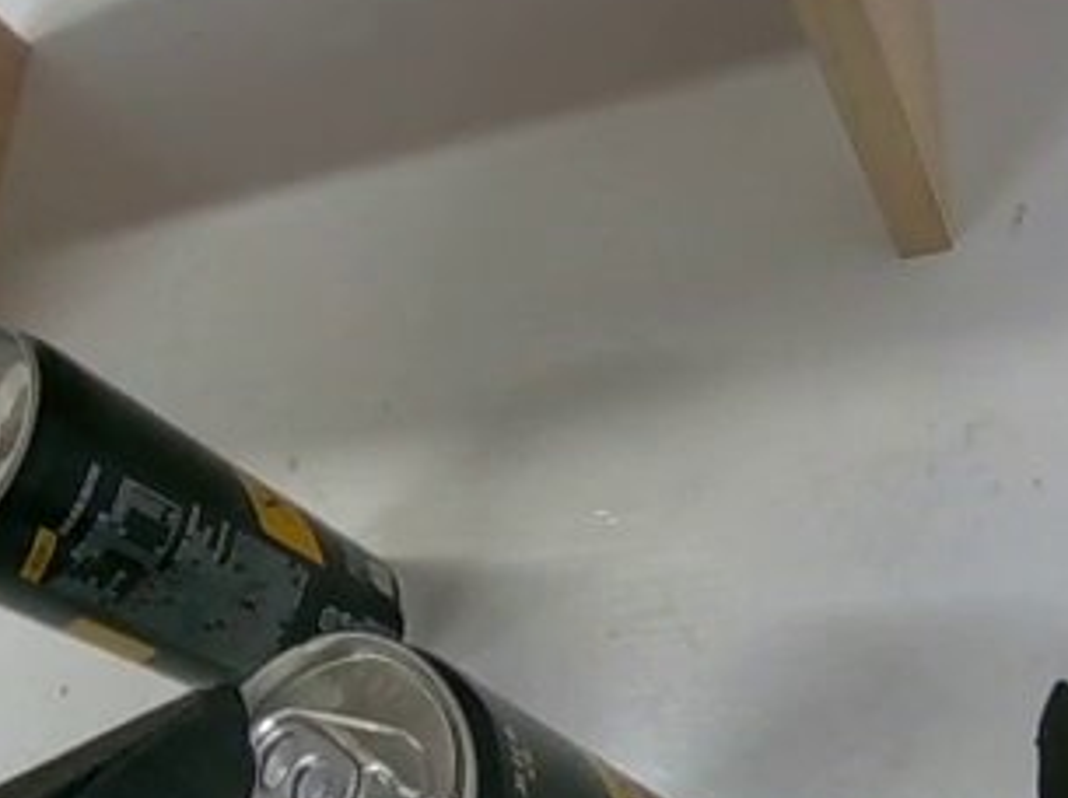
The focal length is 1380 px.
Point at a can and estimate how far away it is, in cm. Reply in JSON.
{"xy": [8, 474], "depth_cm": 27.8}
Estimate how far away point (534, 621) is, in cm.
39.1
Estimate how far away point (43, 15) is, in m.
0.593
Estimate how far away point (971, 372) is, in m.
0.369
